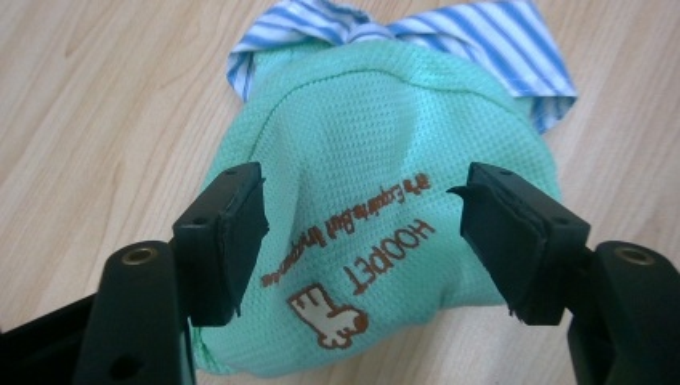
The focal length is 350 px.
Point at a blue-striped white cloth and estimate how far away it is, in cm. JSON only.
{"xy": [494, 34], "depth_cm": 13.6}
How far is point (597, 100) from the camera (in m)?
0.155
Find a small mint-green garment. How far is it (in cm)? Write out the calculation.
Position in the image: (371, 116)
Edge pixels: (367, 347), (394, 42)
Apparent size = √((394 − 367)² + (347 − 42)²) = 306 px
Real size ≈ 11.0 cm
Distance = focal length × real size ÷ apparent size = 350 × 11.0 ÷ 306 = 12.6 cm
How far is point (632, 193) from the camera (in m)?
0.147
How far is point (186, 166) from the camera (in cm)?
17.3
